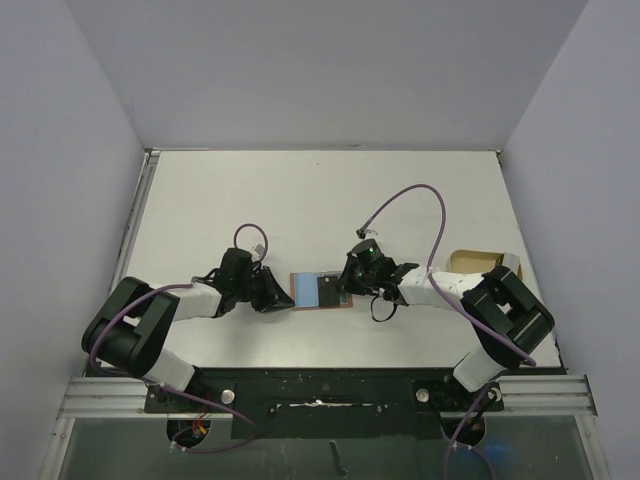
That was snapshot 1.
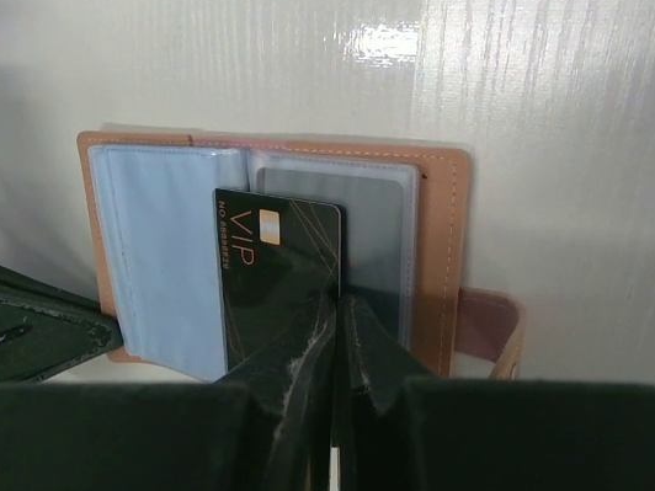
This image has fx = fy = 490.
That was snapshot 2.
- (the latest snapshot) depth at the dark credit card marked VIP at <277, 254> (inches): 6.4
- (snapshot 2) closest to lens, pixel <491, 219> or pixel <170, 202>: pixel <491, 219>
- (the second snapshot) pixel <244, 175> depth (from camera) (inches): 6.5
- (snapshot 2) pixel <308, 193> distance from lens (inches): 6.0
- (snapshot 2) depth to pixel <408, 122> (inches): 5.5
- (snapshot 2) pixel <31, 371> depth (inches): 8.3
